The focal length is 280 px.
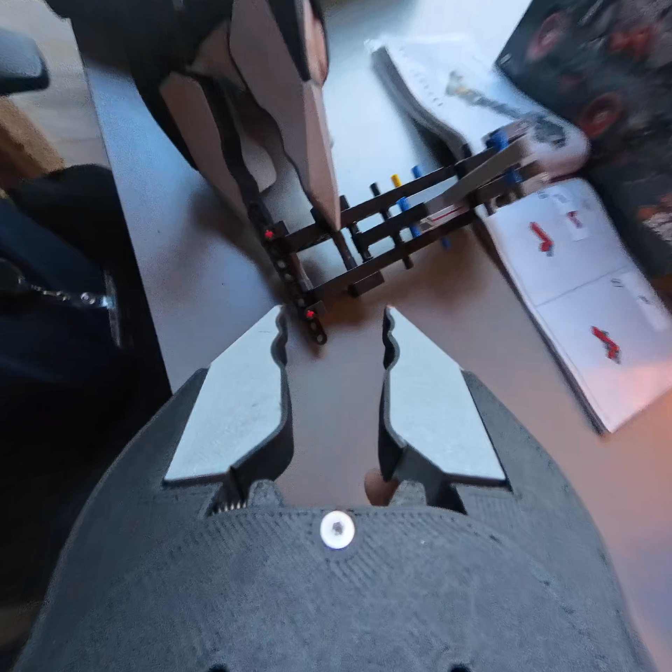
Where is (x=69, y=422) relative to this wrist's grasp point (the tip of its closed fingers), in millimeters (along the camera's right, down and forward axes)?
(-222, 87, 83)

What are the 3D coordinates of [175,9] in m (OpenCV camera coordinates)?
(-0.071, -0.145, 0.125)

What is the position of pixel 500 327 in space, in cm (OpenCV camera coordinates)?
(12.0, -0.7, 20.6)

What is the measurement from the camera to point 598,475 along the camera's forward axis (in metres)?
0.187

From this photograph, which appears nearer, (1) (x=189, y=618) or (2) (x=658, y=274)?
(1) (x=189, y=618)

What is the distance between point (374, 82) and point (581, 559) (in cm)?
33.7

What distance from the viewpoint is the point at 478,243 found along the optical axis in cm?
22.3

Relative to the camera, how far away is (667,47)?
7.60 inches

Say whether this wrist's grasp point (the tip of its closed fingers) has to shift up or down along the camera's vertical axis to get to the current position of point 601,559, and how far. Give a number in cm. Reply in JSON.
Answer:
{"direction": "down", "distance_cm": 5.3}

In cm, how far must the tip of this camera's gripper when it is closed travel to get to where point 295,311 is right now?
3.7

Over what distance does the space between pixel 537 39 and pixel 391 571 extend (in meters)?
0.403

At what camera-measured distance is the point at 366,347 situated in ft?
0.599

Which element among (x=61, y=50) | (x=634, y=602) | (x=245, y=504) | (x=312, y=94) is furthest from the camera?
(x=61, y=50)

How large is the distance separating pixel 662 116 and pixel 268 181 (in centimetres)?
29.1

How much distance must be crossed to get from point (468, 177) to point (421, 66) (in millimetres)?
200

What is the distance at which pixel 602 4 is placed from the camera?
0.690 feet

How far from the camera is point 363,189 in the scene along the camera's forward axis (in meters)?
0.218

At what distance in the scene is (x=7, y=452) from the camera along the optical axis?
0.199 m

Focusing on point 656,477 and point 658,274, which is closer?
point 656,477

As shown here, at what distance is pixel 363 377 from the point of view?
176 millimetres

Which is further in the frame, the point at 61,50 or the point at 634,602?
the point at 61,50

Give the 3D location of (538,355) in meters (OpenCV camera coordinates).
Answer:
(0.147, 0.014, 0.205)

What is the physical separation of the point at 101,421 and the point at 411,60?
0.436 metres

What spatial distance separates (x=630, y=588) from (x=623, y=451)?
80mm

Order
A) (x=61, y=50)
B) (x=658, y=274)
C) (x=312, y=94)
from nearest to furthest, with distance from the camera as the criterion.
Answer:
1. (x=312, y=94)
2. (x=658, y=274)
3. (x=61, y=50)

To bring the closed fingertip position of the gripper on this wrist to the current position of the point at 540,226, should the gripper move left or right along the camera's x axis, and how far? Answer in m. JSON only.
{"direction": "right", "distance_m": 0.171}

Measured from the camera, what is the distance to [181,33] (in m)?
0.130
